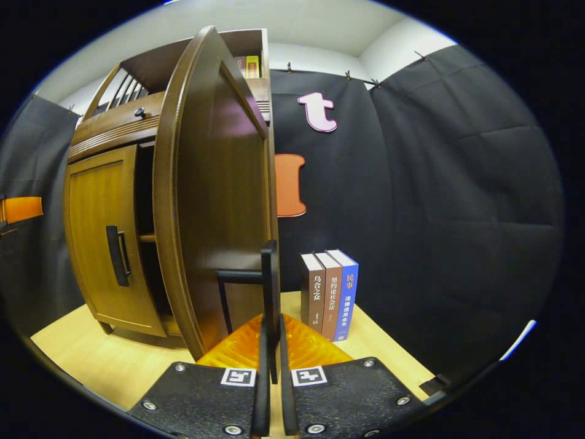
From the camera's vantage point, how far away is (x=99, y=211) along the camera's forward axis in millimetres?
281

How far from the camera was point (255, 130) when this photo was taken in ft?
0.936

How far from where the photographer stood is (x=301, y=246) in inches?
36.40

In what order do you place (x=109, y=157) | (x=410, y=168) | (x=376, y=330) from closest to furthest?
1. (x=109, y=157)
2. (x=376, y=330)
3. (x=410, y=168)

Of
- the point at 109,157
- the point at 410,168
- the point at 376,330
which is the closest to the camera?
the point at 109,157

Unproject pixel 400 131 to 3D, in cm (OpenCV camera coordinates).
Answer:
(62.1, -54.8, 87.3)

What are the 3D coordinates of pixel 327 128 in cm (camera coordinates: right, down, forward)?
(19.6, -53.2, 90.8)

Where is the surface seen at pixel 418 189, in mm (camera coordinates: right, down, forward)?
(655, -179, 856)

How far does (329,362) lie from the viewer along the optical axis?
0.236ft

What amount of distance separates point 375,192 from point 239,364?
103.3 cm

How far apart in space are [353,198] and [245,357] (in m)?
0.953

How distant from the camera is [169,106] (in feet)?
0.293

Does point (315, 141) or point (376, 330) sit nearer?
point (376, 330)

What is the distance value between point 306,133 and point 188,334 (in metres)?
0.990

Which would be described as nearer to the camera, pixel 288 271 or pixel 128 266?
pixel 128 266

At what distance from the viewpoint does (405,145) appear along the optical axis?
86.9 centimetres

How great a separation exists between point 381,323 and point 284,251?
33.51 inches

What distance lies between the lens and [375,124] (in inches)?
37.38

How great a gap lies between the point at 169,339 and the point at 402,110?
159.5cm

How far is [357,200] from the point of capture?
950 millimetres

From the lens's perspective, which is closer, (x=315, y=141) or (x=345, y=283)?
(x=345, y=283)

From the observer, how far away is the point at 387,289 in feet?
3.267

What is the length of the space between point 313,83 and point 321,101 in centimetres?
16.9
